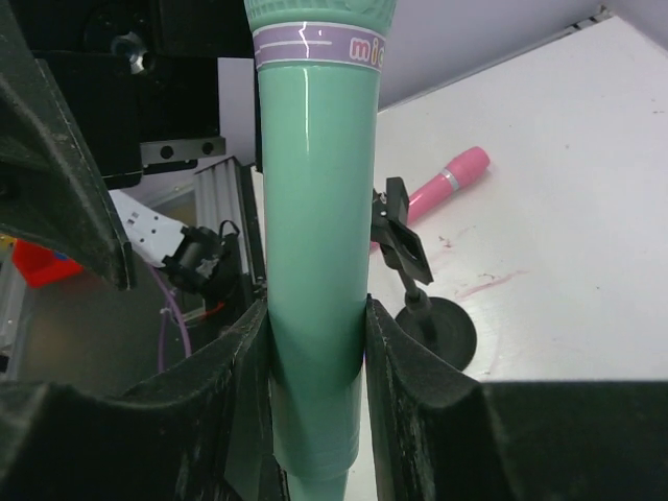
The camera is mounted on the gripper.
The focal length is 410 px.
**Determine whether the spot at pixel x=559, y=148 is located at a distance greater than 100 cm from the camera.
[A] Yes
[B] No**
B

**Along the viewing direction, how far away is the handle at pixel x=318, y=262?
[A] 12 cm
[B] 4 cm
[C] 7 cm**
A

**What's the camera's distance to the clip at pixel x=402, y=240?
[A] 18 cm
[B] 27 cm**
B

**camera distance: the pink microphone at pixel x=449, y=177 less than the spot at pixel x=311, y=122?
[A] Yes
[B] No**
B

